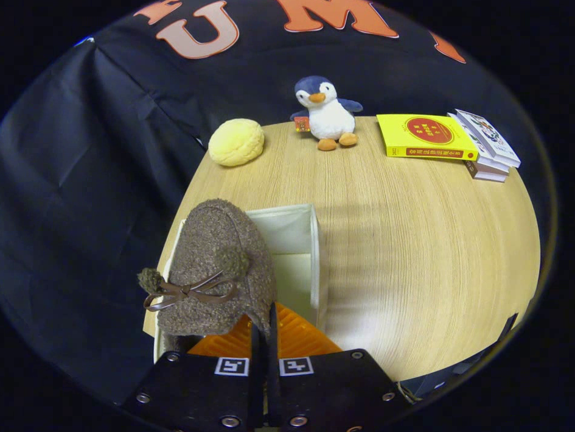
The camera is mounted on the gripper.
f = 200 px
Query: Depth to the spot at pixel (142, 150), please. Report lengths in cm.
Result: 63.7 centimeters
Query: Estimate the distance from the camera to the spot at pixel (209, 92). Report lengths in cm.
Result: 60.3 centimeters
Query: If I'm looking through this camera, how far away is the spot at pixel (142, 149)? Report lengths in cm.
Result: 63.6 centimeters
